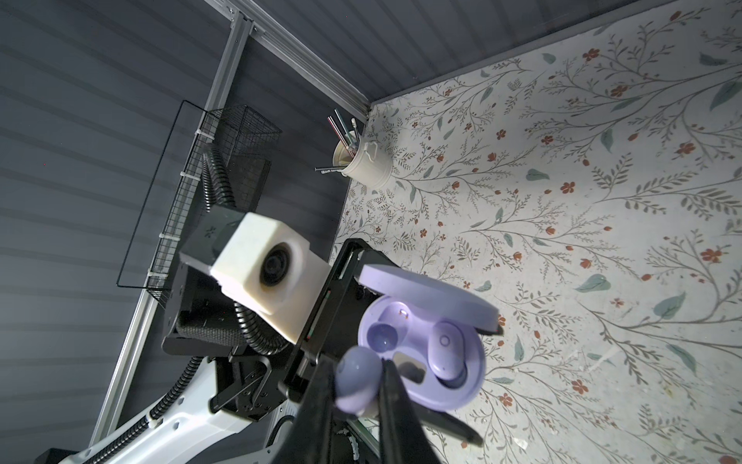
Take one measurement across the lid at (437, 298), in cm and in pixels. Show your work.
True span: about 5.4 cm
Opposite edges: (361, 271), (497, 319)
Span in the image = sqrt((497 - 361)^2 + (319 - 271)^2) = 144 px
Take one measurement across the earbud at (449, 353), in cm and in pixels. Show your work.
True span: about 1.4 cm
Opposite edges: (428, 355), (464, 353)
Span in the image = sqrt((464 - 428)^2 + (355 - 353)^2) = 36 px
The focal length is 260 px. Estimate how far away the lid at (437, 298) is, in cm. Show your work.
Distance = focal length * true span / span in the image = 260 * 5.4 / 144 = 9.8 cm
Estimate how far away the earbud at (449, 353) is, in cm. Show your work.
Distance = focal length * true span / span in the image = 260 * 1.4 / 36 = 10.1 cm
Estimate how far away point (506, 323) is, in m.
0.377
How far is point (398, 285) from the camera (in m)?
0.102
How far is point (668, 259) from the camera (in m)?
0.281
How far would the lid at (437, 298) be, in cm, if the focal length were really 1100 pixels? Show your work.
Distance = focal length * true span / span in the image = 1100 * 5.4 / 144 = 41.2 cm
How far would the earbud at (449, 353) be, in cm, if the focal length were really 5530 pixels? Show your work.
Distance = focal length * true span / span in the image = 5530 * 1.4 / 36 = 215.1 cm
